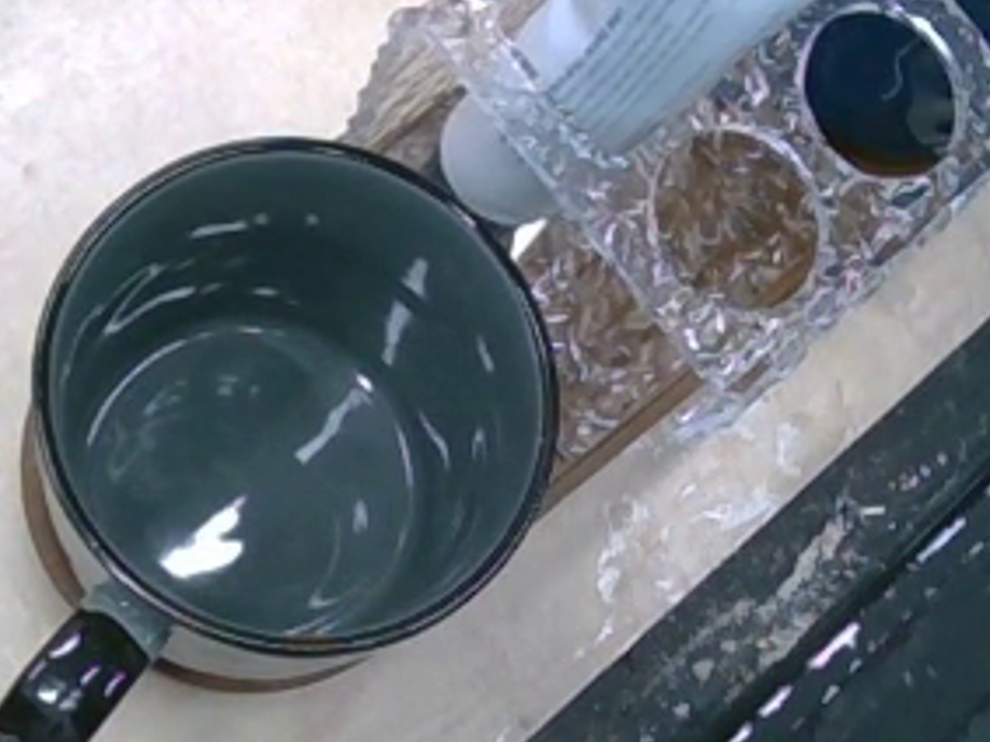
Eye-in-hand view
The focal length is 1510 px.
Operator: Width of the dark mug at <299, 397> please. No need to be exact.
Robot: Around 9 centimetres across.
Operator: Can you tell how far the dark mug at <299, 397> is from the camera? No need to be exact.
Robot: Close to 33 centimetres.
